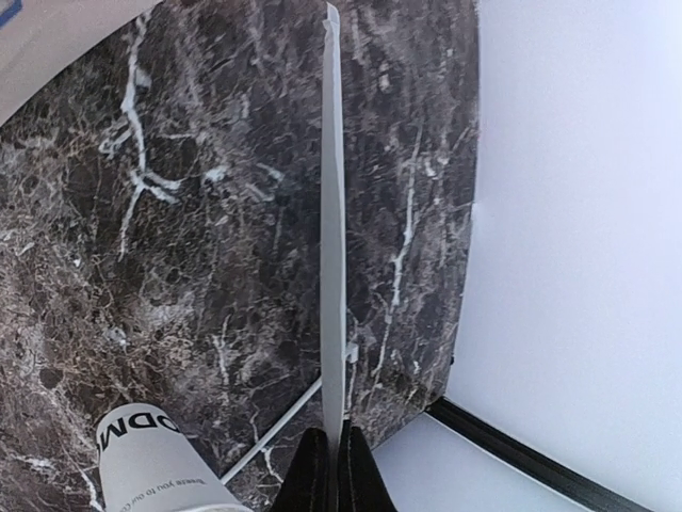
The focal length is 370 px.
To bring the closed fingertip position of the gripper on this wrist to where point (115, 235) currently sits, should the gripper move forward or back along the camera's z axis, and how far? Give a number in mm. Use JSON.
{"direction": "forward", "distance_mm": 92}

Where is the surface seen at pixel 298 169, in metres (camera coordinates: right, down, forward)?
(-0.023, -0.062, 0.255)

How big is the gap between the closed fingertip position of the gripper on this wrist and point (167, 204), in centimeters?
16.8

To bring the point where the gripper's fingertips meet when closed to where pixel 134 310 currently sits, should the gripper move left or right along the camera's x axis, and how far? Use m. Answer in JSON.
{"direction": "left", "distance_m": 0.123}

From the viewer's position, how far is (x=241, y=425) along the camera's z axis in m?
0.288

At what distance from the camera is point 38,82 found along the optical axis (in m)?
0.130

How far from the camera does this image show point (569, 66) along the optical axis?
0.310 metres

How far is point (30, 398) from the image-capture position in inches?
6.51

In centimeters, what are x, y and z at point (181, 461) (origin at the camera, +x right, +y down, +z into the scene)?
(-8.5, 11.6, 17.4)

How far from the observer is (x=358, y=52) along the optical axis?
256mm

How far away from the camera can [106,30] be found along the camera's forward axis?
142 mm

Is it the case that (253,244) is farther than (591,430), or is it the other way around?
(591,430)

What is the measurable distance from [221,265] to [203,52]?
13.7cm

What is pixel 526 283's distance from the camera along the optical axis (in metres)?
0.435

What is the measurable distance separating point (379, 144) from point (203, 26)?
0.174 m

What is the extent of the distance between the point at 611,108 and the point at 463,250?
0.255 metres

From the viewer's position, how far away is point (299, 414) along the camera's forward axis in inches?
13.13

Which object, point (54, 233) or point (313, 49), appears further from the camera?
point (313, 49)

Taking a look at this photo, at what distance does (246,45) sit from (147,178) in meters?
0.103

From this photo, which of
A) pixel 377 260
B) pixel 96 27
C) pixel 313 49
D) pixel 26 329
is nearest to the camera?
pixel 96 27

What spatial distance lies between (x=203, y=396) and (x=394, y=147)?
10.33 inches

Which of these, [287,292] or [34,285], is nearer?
[34,285]

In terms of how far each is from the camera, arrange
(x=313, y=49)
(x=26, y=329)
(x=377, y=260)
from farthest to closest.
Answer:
1. (x=377, y=260)
2. (x=313, y=49)
3. (x=26, y=329)

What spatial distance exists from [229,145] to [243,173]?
2.1 cm

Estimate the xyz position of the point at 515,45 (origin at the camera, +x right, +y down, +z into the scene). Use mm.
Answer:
(222, -254, 350)

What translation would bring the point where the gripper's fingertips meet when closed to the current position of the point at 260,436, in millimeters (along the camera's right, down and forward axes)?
(-66, 115, 213)

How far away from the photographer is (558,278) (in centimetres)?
39.6
